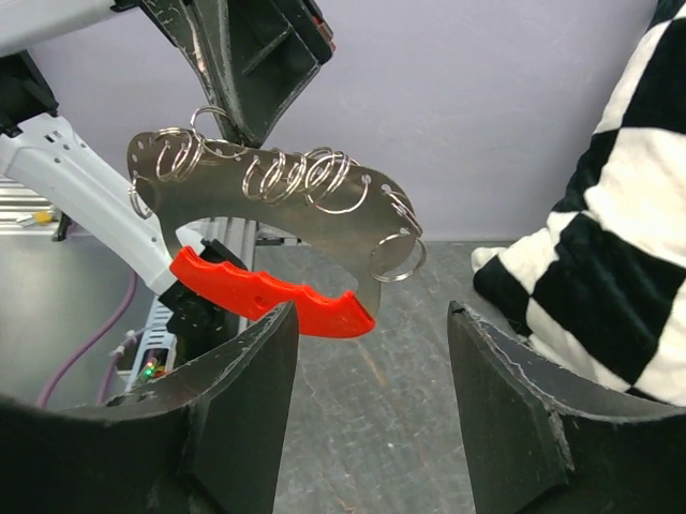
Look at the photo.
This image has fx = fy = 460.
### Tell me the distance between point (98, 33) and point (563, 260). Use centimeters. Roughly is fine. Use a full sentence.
Measured in 3D, the distance from point (98, 33) to point (563, 260) is 68 cm.

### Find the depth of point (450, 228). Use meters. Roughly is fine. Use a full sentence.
From the lens, point (450, 228) is about 0.89 m away.

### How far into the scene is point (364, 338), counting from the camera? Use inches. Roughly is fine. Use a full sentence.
The distance between the lens and point (364, 338) is 25 in.

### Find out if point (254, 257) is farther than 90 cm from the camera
No.

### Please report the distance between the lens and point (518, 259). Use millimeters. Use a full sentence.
Point (518, 259) has a depth from the camera of 622 mm.

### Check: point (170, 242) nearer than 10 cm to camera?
No.

